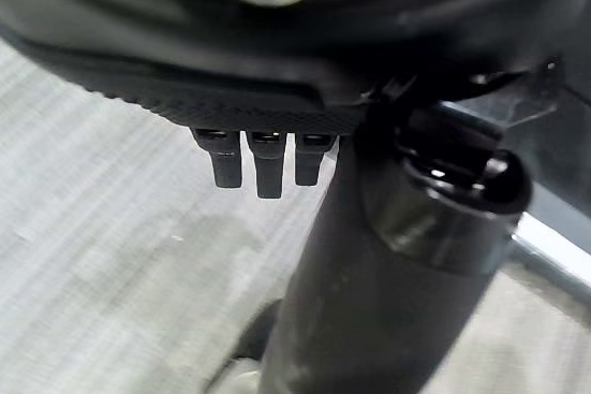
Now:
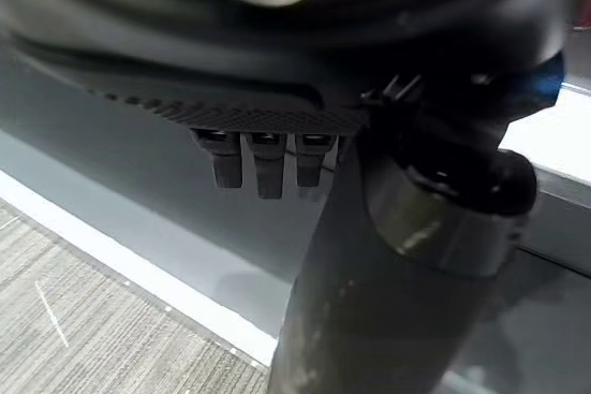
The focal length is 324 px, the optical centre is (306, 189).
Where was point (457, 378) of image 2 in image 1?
hidden
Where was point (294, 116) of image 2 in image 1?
on the gripper
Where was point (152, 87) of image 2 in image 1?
on the gripper
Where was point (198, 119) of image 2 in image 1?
on the gripper
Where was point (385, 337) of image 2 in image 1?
on the gripper
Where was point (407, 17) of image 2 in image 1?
on the gripper
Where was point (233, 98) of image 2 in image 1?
on the gripper
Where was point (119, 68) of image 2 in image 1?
on the gripper
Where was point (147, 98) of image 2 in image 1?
on the gripper
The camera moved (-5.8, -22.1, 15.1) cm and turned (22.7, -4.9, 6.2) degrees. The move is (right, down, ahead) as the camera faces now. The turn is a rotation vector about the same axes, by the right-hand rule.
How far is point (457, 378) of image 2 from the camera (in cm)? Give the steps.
Same point in image 1: hidden, so can't triangulate
Depth ≈ 35.4 cm
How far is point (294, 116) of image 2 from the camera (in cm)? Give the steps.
Same point in image 1: it moves with the camera, so can't triangulate
Depth ≈ 7.0 cm
